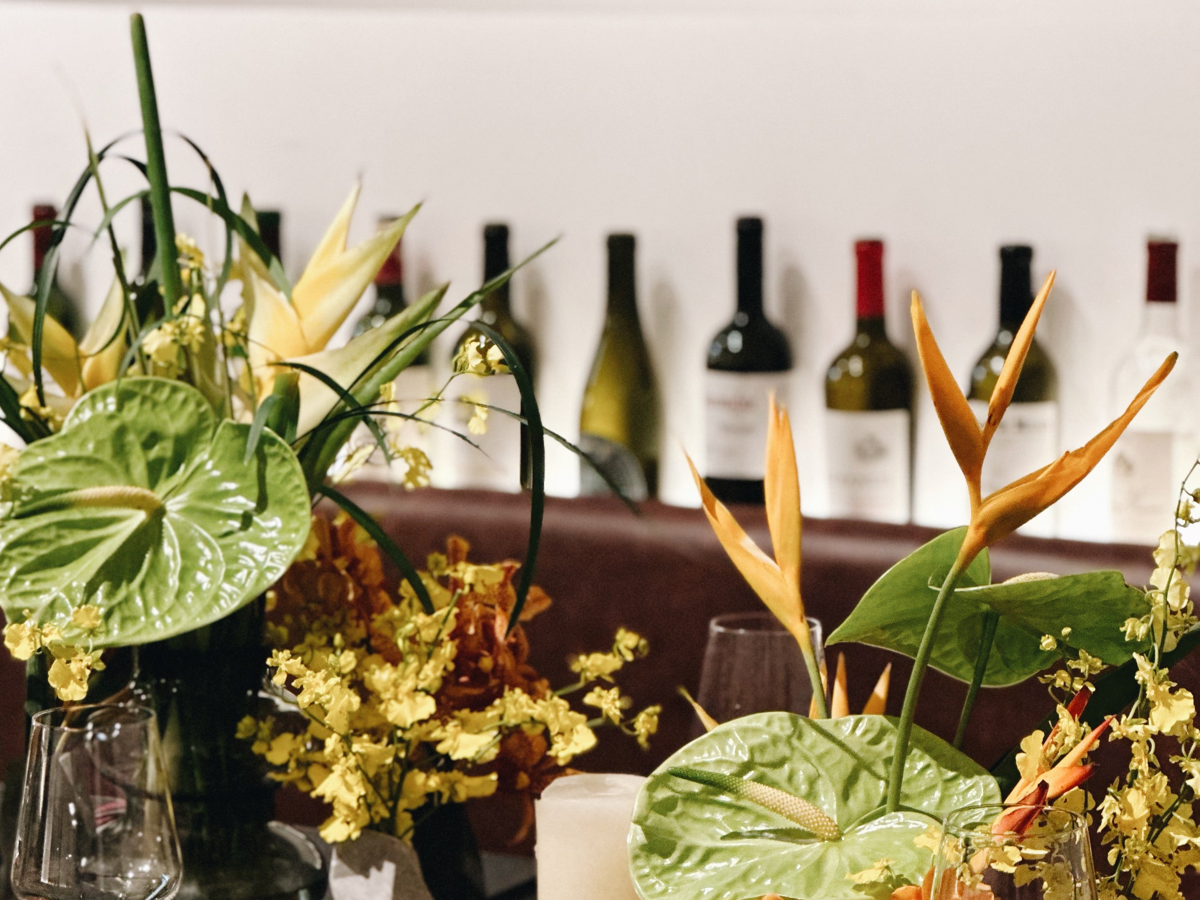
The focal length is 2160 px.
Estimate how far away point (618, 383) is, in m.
2.64
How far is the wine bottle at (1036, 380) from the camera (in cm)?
235.2
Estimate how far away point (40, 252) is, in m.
2.93
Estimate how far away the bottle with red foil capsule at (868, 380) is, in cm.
239.1
